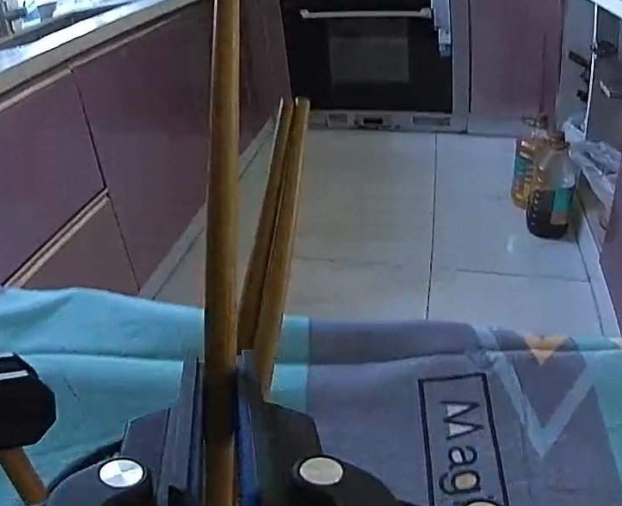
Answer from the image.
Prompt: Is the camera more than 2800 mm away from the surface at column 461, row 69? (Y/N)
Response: N

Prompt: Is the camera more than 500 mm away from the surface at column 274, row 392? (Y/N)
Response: N

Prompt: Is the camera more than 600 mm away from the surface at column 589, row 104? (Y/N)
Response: Y

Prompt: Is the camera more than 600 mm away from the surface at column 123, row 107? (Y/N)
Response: Y

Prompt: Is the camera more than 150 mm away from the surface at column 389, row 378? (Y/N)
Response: Y

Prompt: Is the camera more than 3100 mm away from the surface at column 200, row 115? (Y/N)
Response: N

